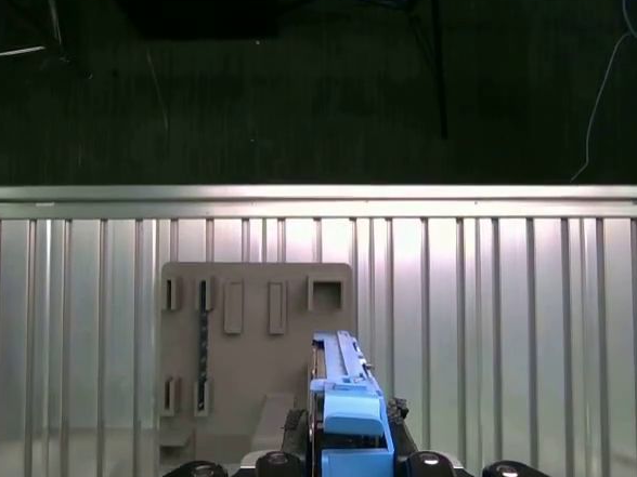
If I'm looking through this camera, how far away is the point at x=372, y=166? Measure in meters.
1.304 m.

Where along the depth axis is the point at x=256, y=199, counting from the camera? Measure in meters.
0.475 m.

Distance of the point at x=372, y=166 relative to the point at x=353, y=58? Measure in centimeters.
33.4 cm.

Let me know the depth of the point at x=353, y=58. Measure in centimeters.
131.5 cm.

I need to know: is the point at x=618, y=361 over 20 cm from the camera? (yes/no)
Yes.

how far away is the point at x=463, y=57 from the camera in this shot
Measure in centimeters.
133.4 cm.

